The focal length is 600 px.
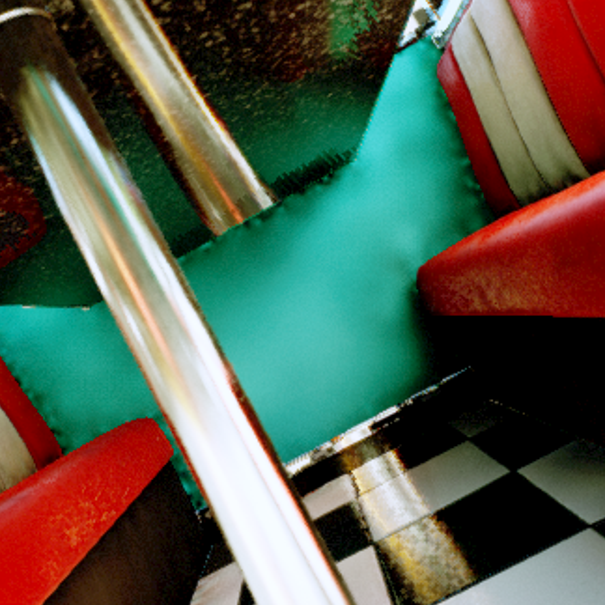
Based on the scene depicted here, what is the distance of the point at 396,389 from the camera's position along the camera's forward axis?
6.47ft

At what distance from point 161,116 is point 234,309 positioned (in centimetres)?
116

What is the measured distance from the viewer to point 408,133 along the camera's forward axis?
1987 millimetres

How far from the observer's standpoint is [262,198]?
1.77 metres

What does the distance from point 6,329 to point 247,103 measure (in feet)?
4.62

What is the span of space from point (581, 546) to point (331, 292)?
1.10 metres

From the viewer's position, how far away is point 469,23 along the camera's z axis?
159 cm

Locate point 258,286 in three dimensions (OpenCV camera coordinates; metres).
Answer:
(-0.15, -0.06, 1.97)

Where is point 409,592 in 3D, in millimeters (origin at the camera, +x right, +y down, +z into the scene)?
(172, 485, 1107)

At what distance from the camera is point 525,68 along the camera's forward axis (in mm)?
1405

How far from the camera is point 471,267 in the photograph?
4.20 ft

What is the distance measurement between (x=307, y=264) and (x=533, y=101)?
824mm

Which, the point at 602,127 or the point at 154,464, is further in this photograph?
the point at 154,464

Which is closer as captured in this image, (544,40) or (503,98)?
(544,40)

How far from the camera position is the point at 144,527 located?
4.91ft

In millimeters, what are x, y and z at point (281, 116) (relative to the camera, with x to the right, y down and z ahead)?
(-45, -367, 1145)

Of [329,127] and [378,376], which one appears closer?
[329,127]

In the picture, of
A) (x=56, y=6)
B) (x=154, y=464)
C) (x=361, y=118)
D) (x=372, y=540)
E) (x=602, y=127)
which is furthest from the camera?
(x=154, y=464)

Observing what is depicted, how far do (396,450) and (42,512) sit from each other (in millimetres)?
1164

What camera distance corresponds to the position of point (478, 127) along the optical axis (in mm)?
1799

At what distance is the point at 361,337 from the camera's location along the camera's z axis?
6.47 ft

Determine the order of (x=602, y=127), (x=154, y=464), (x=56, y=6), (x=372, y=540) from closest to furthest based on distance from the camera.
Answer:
(x=56, y=6)
(x=602, y=127)
(x=372, y=540)
(x=154, y=464)

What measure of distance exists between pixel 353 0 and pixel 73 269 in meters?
0.91
